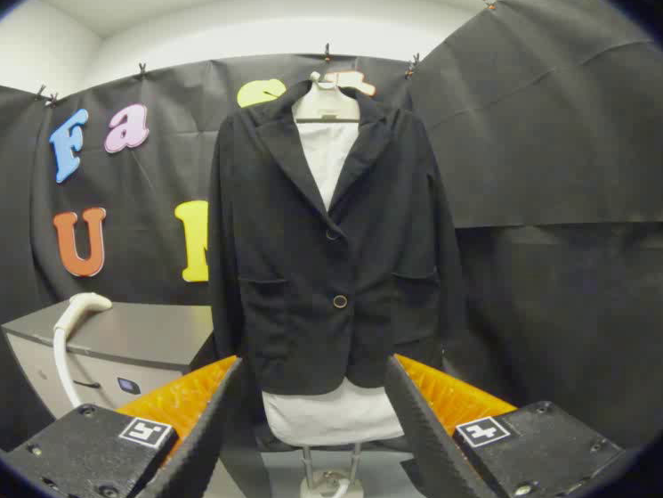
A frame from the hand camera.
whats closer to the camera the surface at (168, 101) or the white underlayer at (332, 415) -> The white underlayer at (332, 415).
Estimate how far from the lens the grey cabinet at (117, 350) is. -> Approximately 351 millimetres.
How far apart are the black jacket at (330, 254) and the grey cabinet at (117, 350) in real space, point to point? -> Approximately 420 millimetres.
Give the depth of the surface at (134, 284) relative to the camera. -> Approximately 869 millimetres.
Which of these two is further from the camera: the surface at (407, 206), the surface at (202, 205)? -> The surface at (202, 205).
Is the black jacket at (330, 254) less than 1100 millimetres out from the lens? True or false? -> True.
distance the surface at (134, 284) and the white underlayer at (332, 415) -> Approximately 860 millimetres.
